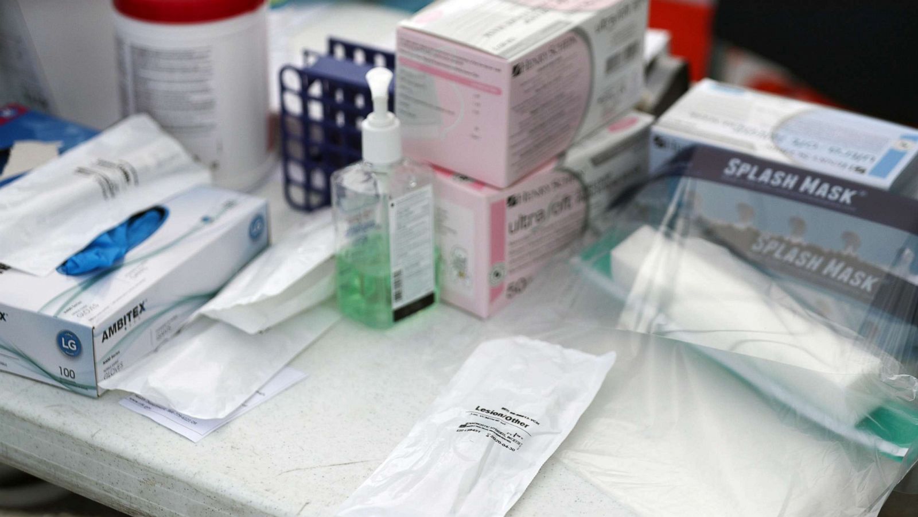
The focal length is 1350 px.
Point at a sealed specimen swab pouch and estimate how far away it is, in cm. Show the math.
Pixel: (484, 433)
Opposite edges: (346, 516), (613, 353)
Size in the image = √((613 − 346)² + (516 − 353)²) = 313 px
True size ≈ 17.8 cm
Depth = focal length × true size / size in the image = 1350 × 17.8 / 313 = 76.8 cm
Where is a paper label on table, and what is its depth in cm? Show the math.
Pixel: (213, 424)
Opposite edges: (127, 408), (305, 376)
Size in the image = √((305 − 127)² + (408 − 376)²) = 181 px
True size ≈ 10.7 cm
Depth = focal length × true size / size in the image = 1350 × 10.7 / 181 = 79.8 cm
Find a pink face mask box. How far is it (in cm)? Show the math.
Pixel: (532, 214)
Opposite edges: (440, 277), (653, 120)
Size in the image = √((653 − 440)² + (277 − 120)²) = 265 px
True size ≈ 17.5 cm
Depth = focal length × true size / size in the image = 1350 × 17.5 / 265 = 89.2 cm
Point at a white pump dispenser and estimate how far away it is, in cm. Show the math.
Pixel: (383, 223)
Opposite edges: (381, 68), (385, 327)
Size in the image = √((385 − 381)² + (327 − 68)²) = 259 px
True size ≈ 16.5 cm
Depth = focal length × true size / size in the image = 1350 × 16.5 / 259 = 86.0 cm
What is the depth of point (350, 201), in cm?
86.4
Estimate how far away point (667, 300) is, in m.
0.849
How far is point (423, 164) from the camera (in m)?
0.867
